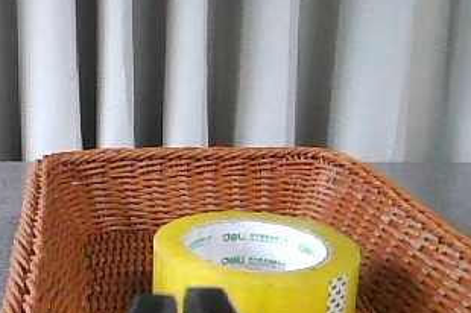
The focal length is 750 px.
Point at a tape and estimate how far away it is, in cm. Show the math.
Pixel: (310, 292)
Edge pixels: (154, 282), (354, 301)
Span in the image = √((354 − 154)² + (301 − 282)²) = 201 px
Actual span ≈ 9.9 cm
Depth = focal length × actual span ÷ span in the image = 750 × 9.9 ÷ 201 = 36.9 cm
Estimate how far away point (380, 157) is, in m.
0.77
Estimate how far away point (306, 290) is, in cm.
34.5
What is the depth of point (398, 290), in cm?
41.7
